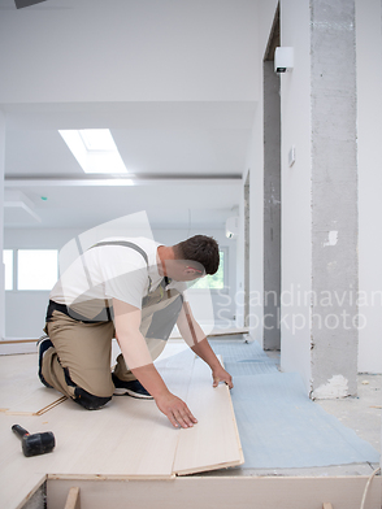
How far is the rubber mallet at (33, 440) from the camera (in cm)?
119.5
